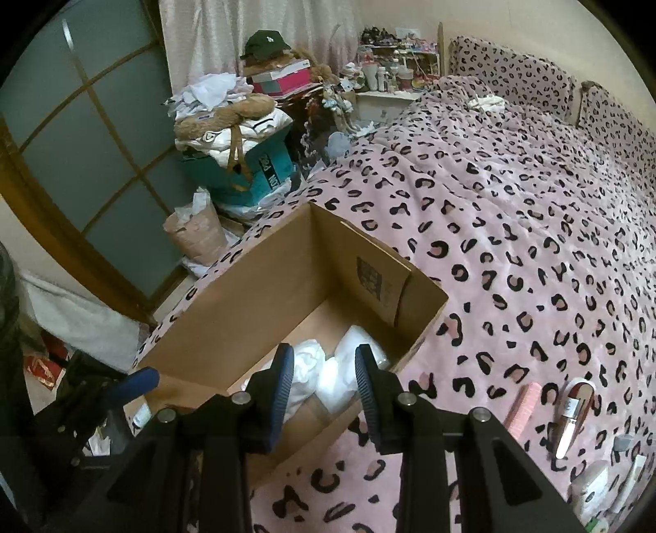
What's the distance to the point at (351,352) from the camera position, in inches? 10.4 in
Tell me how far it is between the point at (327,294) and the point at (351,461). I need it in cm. 21.7 cm
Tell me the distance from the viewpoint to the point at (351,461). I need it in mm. 243 mm
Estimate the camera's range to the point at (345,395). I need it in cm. 25.6 cm
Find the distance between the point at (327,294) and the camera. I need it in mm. 336 mm
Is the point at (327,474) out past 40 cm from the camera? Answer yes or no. no
